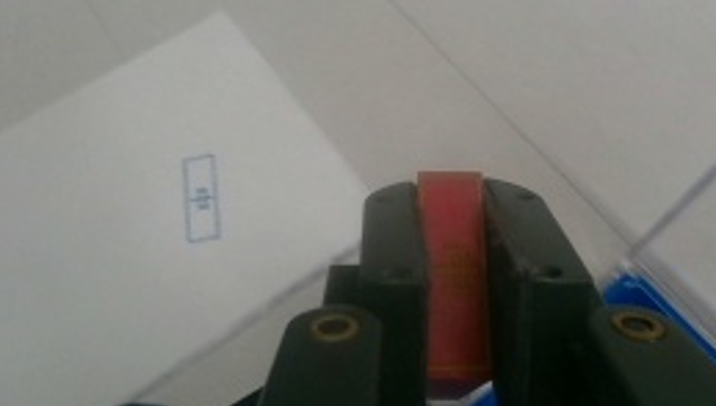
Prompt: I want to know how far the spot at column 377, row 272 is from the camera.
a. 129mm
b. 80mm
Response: b

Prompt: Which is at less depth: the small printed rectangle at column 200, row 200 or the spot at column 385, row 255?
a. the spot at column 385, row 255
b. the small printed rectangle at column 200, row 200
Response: a

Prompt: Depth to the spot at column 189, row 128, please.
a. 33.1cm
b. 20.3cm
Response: b

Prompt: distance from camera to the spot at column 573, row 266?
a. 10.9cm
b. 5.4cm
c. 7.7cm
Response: c

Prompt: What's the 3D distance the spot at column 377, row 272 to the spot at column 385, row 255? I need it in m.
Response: 0.005m

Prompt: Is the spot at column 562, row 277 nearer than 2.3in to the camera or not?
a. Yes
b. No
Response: b

